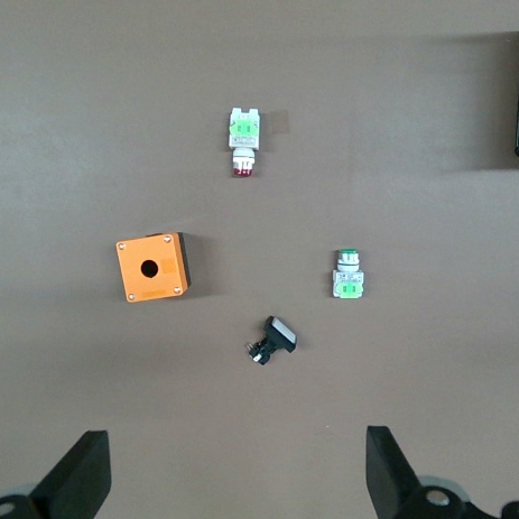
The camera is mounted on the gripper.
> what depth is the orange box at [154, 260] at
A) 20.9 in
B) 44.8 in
A
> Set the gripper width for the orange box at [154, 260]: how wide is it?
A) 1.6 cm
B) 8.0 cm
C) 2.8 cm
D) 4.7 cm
B
